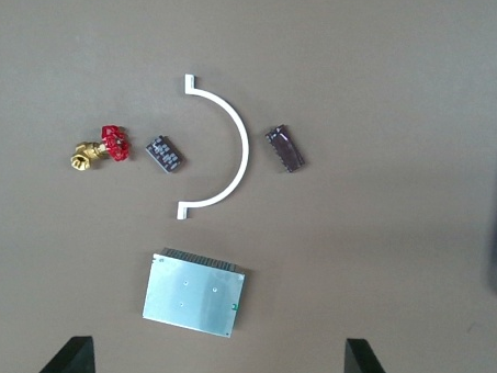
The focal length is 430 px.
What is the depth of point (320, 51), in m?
0.571
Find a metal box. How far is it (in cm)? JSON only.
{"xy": [195, 293], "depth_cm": 59.7}
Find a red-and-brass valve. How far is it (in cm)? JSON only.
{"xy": [103, 147], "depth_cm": 58.0}
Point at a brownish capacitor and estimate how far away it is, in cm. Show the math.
Location: (284, 148)
Edge pixels: (273, 127), (297, 169)
Span in pixels = √((297 − 273)² + (169 − 127)²) = 48 px
Real span ≈ 6.5 cm
Distance from the camera = focal length × real span ÷ span in pixels = 430 × 6.5 ÷ 48 = 58.2 cm
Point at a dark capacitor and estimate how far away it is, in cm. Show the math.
Location: (166, 154)
Edge pixels: (152, 140), (178, 168)
Span in pixels = √((178 − 152)² + (168 − 140)²) = 38 px
Real span ≈ 5.2 cm
Distance from the camera = focal length × real span ÷ span in pixels = 430 × 5.2 ÷ 38 = 58.8 cm
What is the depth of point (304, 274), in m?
0.625
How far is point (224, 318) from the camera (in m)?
0.602
